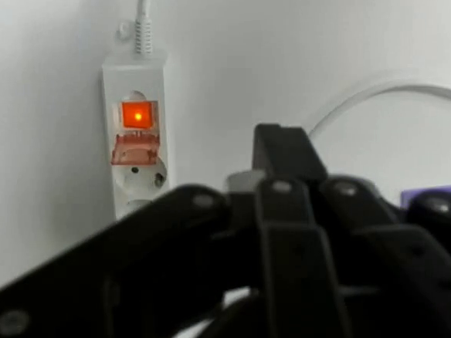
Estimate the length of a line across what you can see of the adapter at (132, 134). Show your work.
True span: about 4.5 cm
Edges: (107, 136), (168, 133)
Span in pixels = sqrt((168 - 107)^2 + (136 - 133)^2) = 61 px
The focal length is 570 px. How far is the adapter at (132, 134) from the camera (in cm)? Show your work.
Distance = focal length * true span / span in pixels = 570 * 4.5 / 61 = 42.0 cm
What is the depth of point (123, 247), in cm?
10.3
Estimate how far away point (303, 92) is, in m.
0.440
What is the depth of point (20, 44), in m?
0.438
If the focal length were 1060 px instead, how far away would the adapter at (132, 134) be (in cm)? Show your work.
Distance = focal length * true span / span in pixels = 1060 * 4.5 / 61 = 78.2 cm
